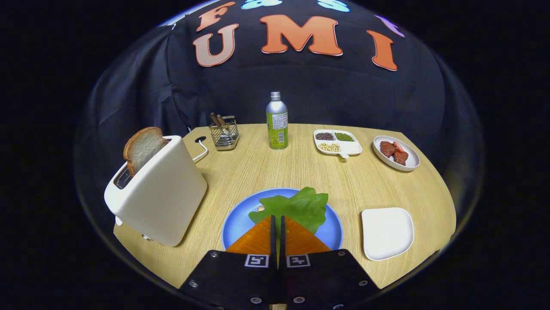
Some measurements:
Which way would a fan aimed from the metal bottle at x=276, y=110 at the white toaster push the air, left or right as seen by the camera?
left
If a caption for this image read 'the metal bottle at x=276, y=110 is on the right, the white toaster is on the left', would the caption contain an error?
no
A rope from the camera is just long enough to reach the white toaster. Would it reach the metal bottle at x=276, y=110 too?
no
